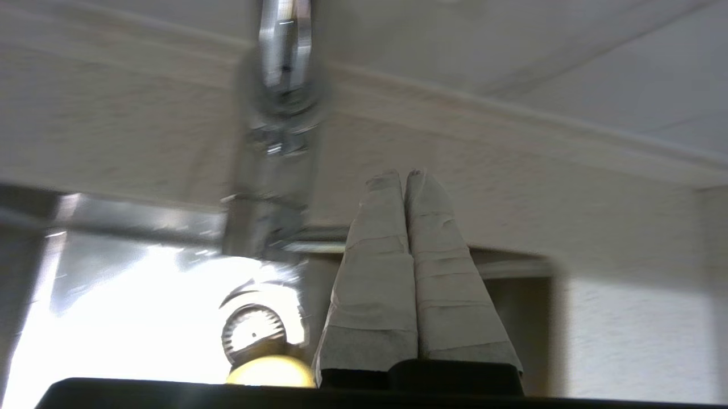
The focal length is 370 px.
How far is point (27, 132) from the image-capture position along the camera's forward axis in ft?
0.705

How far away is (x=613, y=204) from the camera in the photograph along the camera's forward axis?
1.069 feet

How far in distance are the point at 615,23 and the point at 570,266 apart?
195 millimetres

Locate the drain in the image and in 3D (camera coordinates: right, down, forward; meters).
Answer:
(253, 333), at (-0.127, 0.148, 0.433)

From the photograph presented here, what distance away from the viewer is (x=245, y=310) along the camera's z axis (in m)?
0.436

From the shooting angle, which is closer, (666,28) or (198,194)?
(666,28)

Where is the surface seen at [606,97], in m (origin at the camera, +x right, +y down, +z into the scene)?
(0.163, -0.073, 0.246)

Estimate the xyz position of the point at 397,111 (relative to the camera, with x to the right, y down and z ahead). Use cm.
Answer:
(2.5, -7.0, 27.1)

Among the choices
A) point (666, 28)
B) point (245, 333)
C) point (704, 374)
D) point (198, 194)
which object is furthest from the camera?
point (245, 333)

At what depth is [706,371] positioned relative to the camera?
1.072 feet

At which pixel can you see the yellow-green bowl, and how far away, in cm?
(273,372), 40.1 cm

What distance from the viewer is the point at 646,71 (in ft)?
0.713

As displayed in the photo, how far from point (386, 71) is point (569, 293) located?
0.234 metres

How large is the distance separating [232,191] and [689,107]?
298 millimetres

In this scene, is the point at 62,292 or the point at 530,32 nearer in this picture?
the point at 530,32

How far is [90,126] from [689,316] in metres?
0.495

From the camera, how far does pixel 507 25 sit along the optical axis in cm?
19.1

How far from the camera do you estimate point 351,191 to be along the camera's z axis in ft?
0.899

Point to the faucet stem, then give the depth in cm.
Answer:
[278, 147], 19.0 cm

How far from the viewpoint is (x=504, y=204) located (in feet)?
0.985
